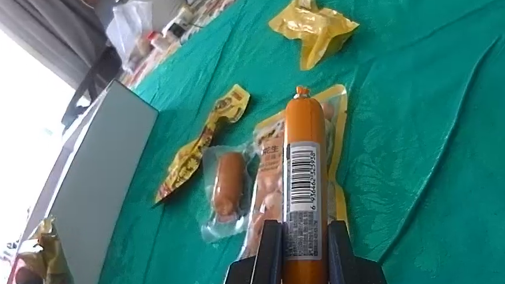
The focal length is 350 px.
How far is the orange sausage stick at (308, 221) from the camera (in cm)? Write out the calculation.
Actual size ≈ 1.5 cm
Edge pixels: (283, 221), (327, 221)
Size in pixels = 327 - 283 = 44 px
Distance from the camera = focal length · actual size / size in pixels = 350 · 1.5 / 44 = 11.9 cm
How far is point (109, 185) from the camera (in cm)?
47.1
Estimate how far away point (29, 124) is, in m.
1.771
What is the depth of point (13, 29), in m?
1.490
